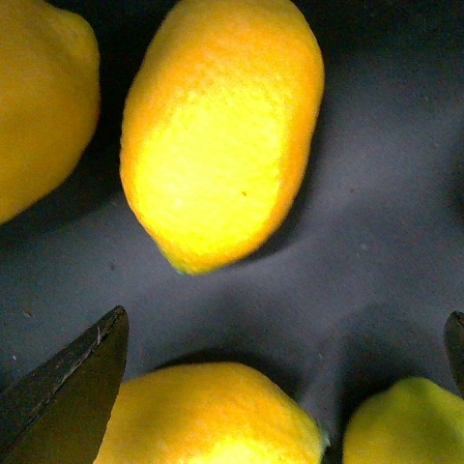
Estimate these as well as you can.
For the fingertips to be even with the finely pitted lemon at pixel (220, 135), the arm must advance 1.9 centimetres.
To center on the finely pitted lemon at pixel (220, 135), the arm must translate left.
